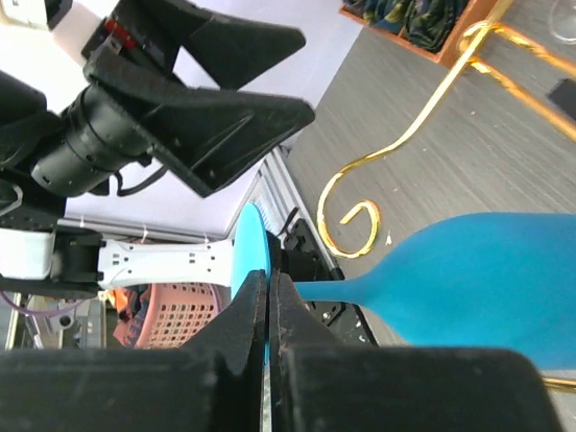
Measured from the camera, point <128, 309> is 91.5 centimetres away.
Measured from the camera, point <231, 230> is 99.2 centimetres away.
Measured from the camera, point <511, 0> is 46.6 centimetres away.
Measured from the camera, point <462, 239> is 18.8 centimetres away.
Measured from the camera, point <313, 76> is 76.6 centimetres away.
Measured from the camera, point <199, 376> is 3.5 centimetres away.
